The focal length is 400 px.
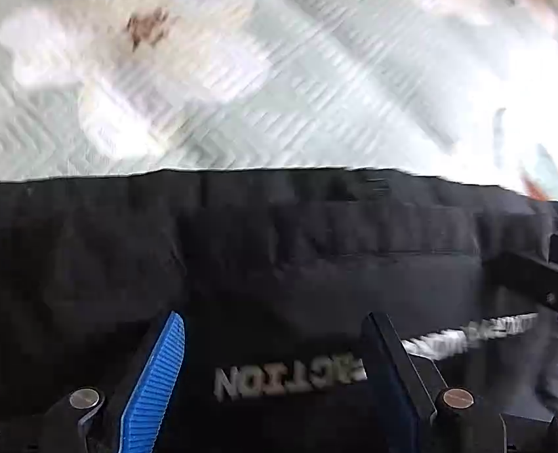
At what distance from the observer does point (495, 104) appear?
387 mm

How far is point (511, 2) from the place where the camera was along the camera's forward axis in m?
0.53

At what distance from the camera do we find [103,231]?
7.41 inches

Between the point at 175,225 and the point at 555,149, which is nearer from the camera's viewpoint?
the point at 175,225

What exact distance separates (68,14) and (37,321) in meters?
0.23

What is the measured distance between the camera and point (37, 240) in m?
0.18

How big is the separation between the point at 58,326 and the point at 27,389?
0.04 m

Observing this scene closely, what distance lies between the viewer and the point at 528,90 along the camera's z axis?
0.43 m

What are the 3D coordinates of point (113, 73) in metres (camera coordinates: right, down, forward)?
(-0.113, -0.103, 0.246)

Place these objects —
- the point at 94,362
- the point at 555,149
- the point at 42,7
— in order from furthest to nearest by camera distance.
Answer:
the point at 555,149, the point at 42,7, the point at 94,362

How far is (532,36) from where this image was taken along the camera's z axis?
1.677 ft

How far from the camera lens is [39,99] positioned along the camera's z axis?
0.731 feet

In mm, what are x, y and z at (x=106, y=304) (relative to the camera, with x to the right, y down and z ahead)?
(-81, 37, 178)

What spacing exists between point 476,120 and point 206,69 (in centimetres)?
26.6

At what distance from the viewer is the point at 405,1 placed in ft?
1.29

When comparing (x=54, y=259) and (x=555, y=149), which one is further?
(x=555, y=149)

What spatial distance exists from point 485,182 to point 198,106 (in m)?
0.26

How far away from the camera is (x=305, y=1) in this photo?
33.1 centimetres

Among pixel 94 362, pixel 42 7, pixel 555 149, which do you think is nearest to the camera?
pixel 94 362

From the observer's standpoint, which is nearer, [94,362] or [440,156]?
[94,362]

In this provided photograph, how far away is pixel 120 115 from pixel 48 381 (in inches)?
6.51

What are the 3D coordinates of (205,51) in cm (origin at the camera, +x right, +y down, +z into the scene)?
(-5.4, -12.9, 27.6)

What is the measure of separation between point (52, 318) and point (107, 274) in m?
0.04
